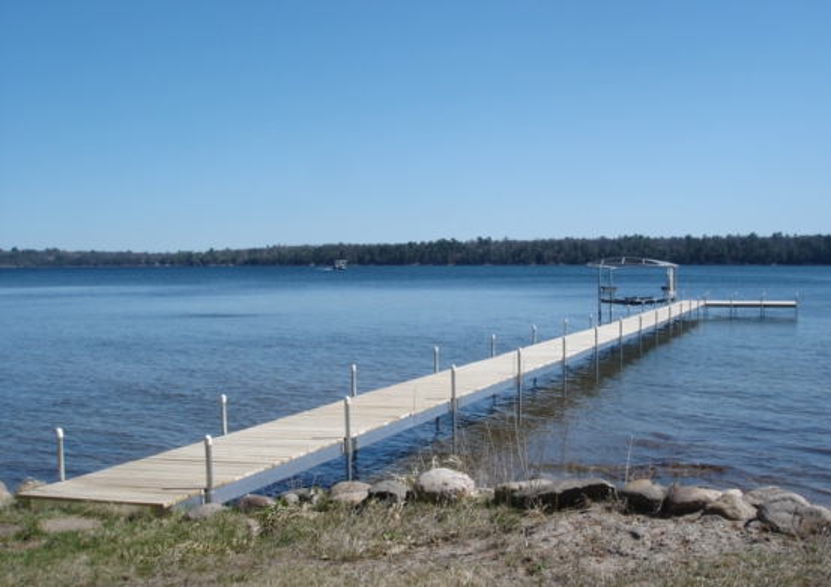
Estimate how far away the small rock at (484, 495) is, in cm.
960.2
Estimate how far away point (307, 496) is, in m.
9.941
